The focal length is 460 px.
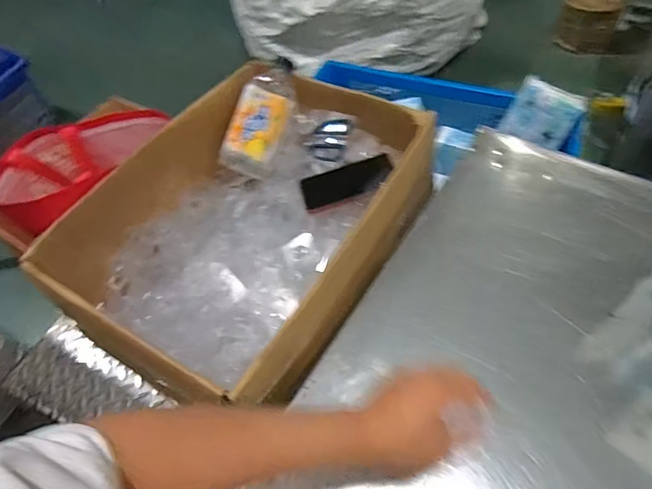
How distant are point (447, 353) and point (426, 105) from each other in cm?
103.3

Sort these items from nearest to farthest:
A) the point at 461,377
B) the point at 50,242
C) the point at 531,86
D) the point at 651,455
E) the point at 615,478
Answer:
the point at 461,377 → the point at 615,478 → the point at 651,455 → the point at 50,242 → the point at 531,86

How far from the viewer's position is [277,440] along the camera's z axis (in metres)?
0.350

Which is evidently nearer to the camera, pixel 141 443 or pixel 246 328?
pixel 141 443

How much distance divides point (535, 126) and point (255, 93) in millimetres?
806

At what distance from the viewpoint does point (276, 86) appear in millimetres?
794

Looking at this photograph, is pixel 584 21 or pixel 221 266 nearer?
pixel 221 266

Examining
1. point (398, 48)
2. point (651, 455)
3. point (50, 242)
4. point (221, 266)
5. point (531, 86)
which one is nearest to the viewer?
point (651, 455)

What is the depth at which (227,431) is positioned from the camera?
33.5 cm

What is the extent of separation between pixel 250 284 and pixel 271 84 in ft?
1.117

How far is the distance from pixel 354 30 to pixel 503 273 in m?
1.467

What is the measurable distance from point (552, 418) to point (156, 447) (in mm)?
459

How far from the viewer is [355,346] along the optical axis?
0.597 metres

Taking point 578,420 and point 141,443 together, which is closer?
point 141,443

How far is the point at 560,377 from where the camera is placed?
0.562 meters

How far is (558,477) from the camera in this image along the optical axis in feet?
1.684

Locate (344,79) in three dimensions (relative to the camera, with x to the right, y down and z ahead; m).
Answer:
(0.059, -0.518, 1.448)

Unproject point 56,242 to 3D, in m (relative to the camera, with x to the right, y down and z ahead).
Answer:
(-0.378, -0.002, 0.650)

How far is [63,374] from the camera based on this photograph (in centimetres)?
94.7

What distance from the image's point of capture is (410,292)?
0.642 metres

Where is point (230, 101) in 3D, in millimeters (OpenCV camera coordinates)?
(-170, -256, 830)

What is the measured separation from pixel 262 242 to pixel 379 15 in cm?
134.8

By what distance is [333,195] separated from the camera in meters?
0.787
